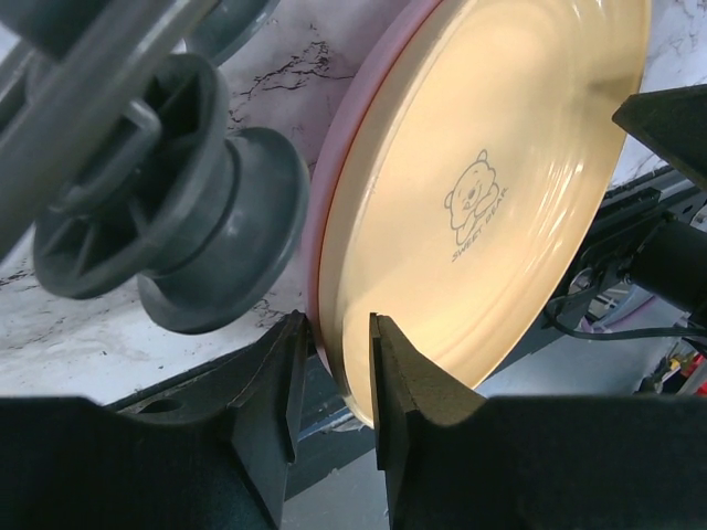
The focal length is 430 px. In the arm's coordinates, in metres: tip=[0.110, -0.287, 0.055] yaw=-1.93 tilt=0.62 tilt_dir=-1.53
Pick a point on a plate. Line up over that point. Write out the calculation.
Plate: pixel (486, 165)
Going straight down, the gripper lands at: (281, 262)
Error right in the image ≈ 0.099 m
Error up in the image ≈ 0.024 m
Image right, in the arm's axes = (cos(yaw), sin(yaw)) = (cos(-1.93), sin(-1.93)) = (-0.352, -0.936)
Image up, in the arm's axes = (-sin(yaw), cos(yaw)) = (0.936, -0.352)
Move = error right × image right + error up × image up = 0.099 × (-0.352, -0.936) + 0.024 × (0.936, -0.352) = (-0.012, -0.101) m
New position = tip + move = (0.110, -0.287) + (-0.012, -0.101) = (0.098, -0.388) m
Distance to move = √((-0.012)² + (-0.101)²) = 0.102 m
Already lined up (within 0.02 m)? 0.102 ≥ 0.02, so no
